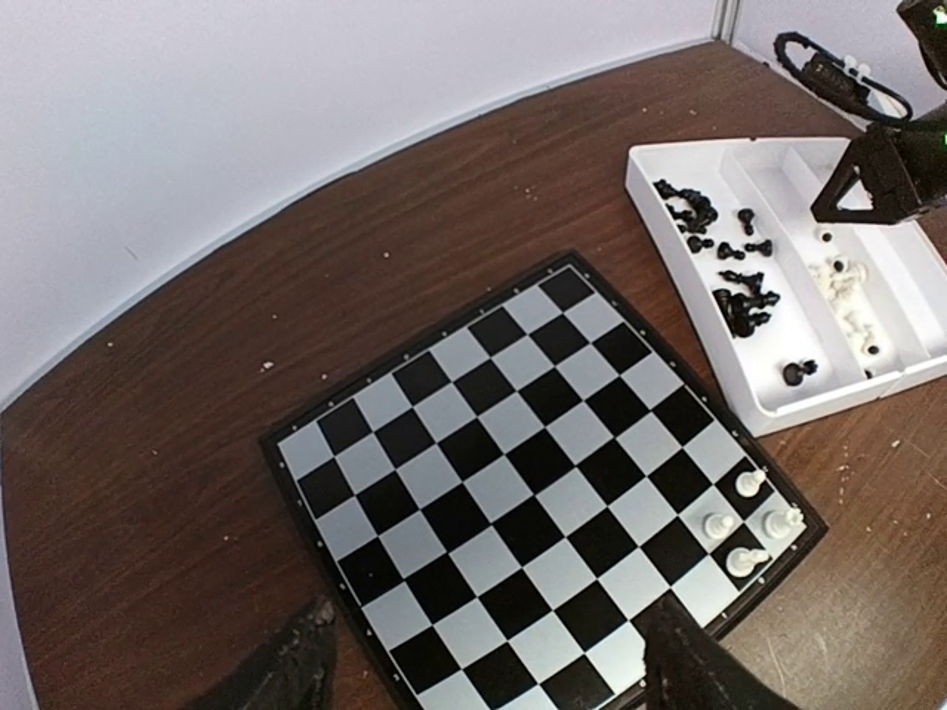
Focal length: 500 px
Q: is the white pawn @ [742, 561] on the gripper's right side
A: yes
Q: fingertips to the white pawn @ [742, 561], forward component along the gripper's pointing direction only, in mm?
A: 124 millimeters
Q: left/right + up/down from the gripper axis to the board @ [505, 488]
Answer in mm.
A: right by 8 millimeters; down by 103 millimeters
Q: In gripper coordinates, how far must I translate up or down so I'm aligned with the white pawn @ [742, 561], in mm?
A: down by 122 millimeters
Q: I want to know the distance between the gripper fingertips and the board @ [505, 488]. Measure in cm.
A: 20.8 centimeters
